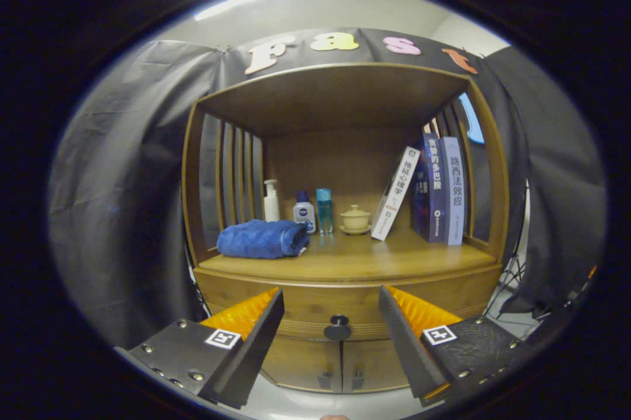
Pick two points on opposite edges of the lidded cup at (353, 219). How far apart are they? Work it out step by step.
Actual size ~ 7.3 cm
Edges: (341, 219), (370, 219)
Size in pixels = 370 - 341 = 29 px
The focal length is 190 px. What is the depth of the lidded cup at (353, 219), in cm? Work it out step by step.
Distance = focal length * actual size / size in pixels = 190 * 7.3 / 29 = 47.8 cm
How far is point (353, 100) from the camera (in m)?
0.344
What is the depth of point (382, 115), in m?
0.430
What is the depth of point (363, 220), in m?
0.479
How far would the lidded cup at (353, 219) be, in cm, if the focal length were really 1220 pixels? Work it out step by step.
Distance = focal length * actual size / size in pixels = 1220 * 7.3 / 29 = 307.1 cm
